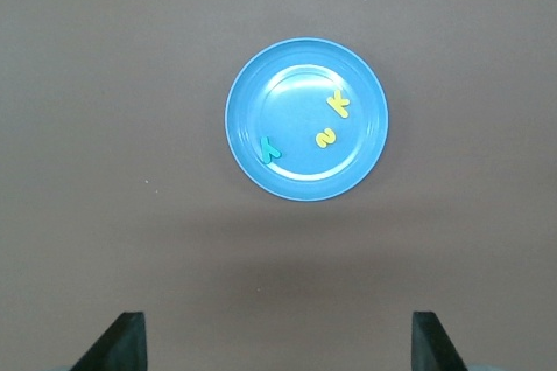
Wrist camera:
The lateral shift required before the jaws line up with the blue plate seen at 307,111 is 7 millimetres to the right.
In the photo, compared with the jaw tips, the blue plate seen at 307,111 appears higher.
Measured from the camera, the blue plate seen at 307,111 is 567 millimetres away.
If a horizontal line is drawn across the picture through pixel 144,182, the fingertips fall below it.
